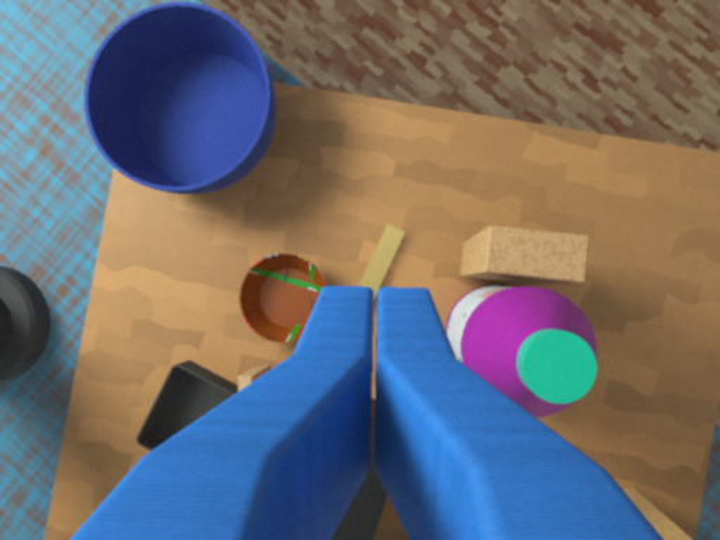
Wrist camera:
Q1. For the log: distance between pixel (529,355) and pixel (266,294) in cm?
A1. 23.5cm

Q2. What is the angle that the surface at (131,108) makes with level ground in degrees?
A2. 73 deg

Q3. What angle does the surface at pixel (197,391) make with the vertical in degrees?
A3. 90 deg

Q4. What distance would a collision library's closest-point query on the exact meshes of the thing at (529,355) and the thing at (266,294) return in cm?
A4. 8.5cm

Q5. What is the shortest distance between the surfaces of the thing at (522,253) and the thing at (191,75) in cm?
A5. 15.1cm

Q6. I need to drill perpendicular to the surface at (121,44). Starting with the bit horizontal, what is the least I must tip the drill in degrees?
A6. 3 deg

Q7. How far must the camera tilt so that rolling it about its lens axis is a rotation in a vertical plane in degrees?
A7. 86 deg

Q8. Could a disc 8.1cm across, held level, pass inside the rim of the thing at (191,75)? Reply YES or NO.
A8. YES

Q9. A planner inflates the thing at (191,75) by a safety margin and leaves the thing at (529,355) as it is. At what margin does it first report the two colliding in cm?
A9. 16.9cm

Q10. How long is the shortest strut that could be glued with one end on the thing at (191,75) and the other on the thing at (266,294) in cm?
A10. 5.6cm

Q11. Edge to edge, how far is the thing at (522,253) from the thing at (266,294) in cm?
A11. 9.4cm

